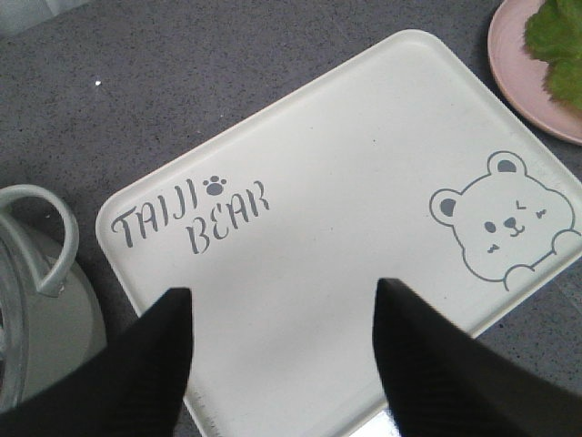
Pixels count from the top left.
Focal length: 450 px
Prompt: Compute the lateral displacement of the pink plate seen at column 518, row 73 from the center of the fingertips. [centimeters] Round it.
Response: About 24 centimeters right, I think.

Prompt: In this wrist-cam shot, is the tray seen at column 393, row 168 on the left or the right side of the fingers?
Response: Pretty sure it's right.

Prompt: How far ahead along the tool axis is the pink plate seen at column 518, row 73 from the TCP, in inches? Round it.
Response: Around 14 inches forward.

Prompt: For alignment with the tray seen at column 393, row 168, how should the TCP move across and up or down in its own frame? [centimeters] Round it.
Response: You'd move 11 centimeters right and 5 centimeters down.

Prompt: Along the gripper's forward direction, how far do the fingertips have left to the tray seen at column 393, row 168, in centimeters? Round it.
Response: 29 centimeters forward.

